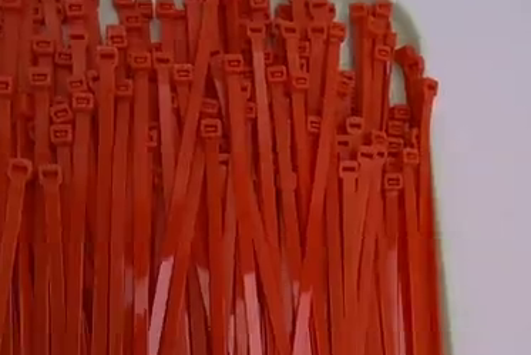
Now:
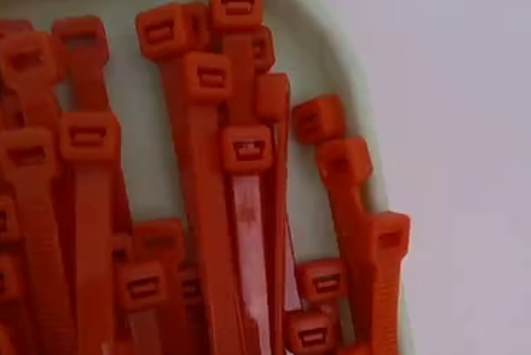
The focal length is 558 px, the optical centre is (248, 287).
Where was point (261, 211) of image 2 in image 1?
[382, 77]
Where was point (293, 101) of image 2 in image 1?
[395, 48]
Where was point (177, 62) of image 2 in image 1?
[360, 21]
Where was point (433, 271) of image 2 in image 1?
[442, 128]
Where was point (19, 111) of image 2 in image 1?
[309, 21]
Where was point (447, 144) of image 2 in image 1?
[450, 82]
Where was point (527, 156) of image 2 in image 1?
[482, 94]
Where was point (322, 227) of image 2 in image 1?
[402, 94]
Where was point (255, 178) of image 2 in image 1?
[382, 65]
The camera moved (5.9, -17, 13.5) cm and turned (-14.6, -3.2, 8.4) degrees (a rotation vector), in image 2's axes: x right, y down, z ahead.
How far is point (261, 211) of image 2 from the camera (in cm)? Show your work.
Same point in image 1: (382, 77)
Lens distortion: small
Corrected for the turn = (382, 77) rotated by (14.6, 3.2, -8.4) degrees = (389, -136)
Parallax in y = -136 - 211 = -347 px
Pixels from centre = -136 - 287 = -423 px
Depth = (focal length * move down - pixels from centre * move ahead) / parallax = (558 * (-17) - (-423) * 13.5) / (-347) = (-9486 - (-5710.5)) / (-347) = -3775.5 / (-347) = 10.9 cm
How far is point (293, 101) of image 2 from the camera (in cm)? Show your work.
Same point in image 1: (395, 48)
Lens distortion: small
Corrected for the turn = (395, 48) rotated by (14.6, 3.2, -8.4) degrees = (402, -178)
Parallax in y = -178 - 101 = -279 px
Pixels from centre = -178 - 287 = -465 px
Depth = (focal length * move down - pixels from centre * move ahead) / parallax = (558 * (-17) - (-465) * 13.5) / (-279) = (-9486 - (-6277.5)) / (-279) = -3208.5 / (-279) = 11.5 cm
